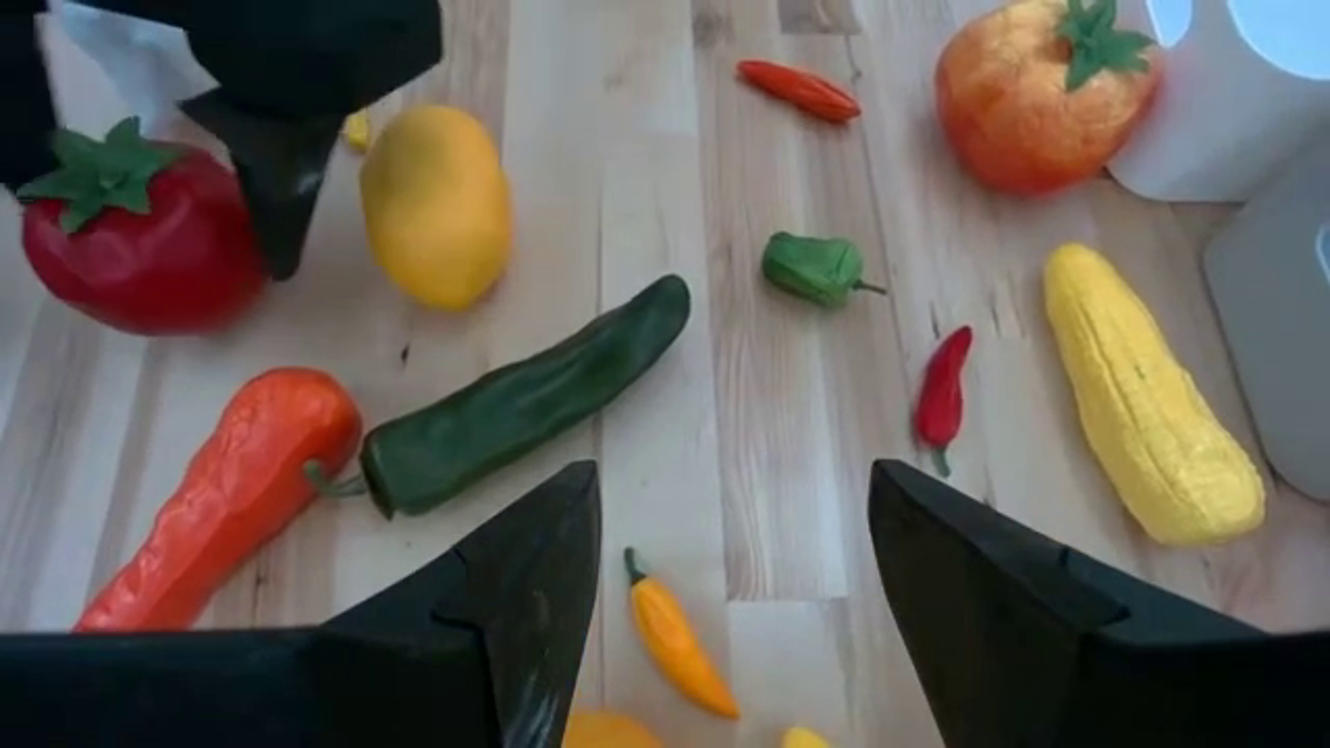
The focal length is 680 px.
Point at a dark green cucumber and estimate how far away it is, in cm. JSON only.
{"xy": [445, 445], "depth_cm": 22.1}
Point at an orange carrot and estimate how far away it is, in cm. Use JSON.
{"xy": [811, 92], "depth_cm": 30.4}
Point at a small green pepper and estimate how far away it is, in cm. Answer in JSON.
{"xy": [811, 266], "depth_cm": 26.1}
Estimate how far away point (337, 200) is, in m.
0.286
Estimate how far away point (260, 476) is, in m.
0.215
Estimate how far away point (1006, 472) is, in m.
0.259
